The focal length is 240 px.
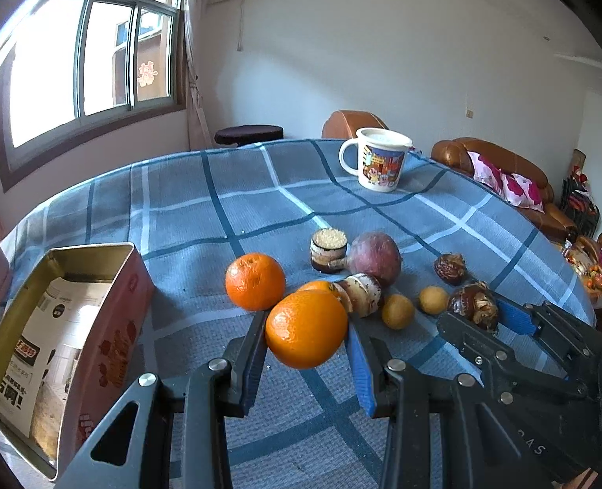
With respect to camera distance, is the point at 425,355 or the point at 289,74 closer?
the point at 425,355

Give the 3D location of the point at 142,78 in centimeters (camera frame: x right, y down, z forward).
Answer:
(-127.8, -136.0, 128.7)

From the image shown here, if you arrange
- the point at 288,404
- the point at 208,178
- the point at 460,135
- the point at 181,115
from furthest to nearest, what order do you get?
the point at 460,135
the point at 181,115
the point at 208,178
the point at 288,404

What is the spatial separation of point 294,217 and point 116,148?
155.4cm

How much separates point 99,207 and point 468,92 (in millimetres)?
3136

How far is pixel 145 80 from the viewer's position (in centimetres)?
133.3

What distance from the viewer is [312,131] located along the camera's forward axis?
7.689ft

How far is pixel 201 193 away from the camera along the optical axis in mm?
337

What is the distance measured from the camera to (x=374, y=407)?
0.061m

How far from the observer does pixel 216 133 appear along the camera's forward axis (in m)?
1.905

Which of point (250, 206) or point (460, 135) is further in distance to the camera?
point (460, 135)

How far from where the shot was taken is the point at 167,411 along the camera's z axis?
0.059 meters

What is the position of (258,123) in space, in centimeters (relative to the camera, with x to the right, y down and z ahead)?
(-45.5, -128.6, 231.6)

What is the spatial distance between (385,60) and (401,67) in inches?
6.74

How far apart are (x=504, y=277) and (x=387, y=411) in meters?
0.287

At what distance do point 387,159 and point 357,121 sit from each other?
1095mm

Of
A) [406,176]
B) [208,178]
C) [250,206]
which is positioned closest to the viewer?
[250,206]

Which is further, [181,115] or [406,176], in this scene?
[181,115]

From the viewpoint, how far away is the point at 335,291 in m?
0.159

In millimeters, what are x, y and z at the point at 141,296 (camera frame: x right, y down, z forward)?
(-133, 41, 166)

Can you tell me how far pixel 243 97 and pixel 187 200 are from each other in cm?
238.2

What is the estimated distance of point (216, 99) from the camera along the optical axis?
213.6 cm

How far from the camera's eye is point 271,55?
1868mm
